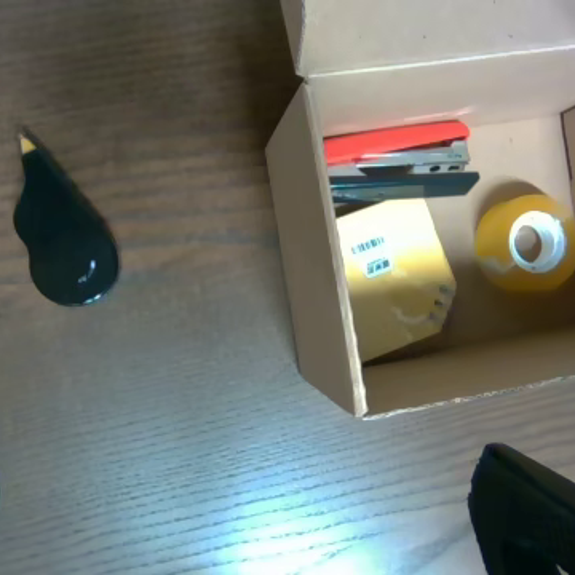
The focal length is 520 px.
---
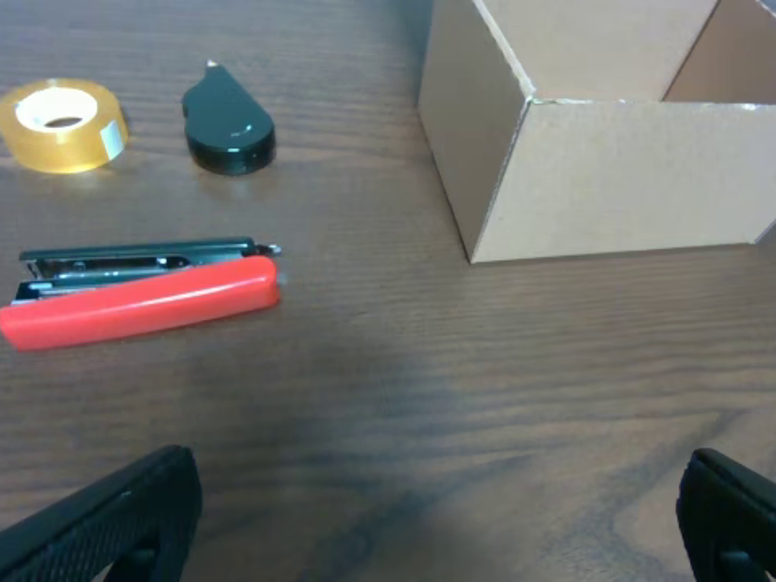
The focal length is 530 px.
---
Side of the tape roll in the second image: left.
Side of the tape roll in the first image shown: right.
